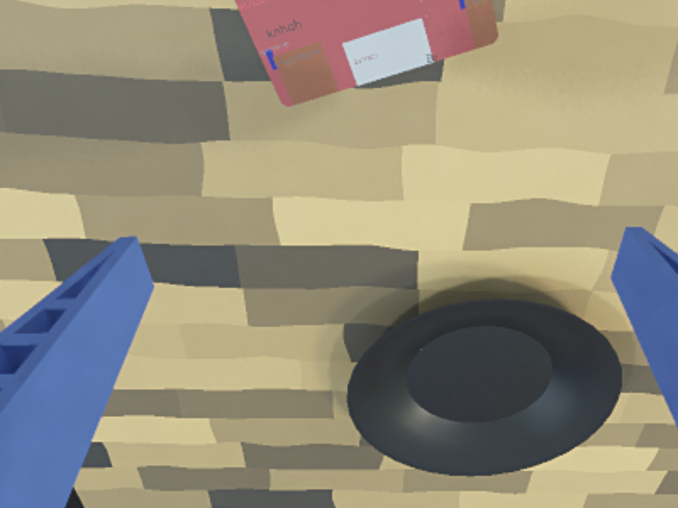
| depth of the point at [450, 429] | 317 millimeters |
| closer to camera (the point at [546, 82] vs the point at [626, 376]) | the point at [546, 82] |
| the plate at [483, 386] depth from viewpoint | 296 millimeters |
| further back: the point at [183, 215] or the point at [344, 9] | the point at [183, 215] |
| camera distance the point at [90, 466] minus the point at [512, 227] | 139 millimeters |
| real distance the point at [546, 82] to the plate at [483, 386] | 175 millimeters |
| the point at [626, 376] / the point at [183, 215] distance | 250 millimeters |
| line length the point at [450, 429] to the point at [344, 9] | 242 millimeters |
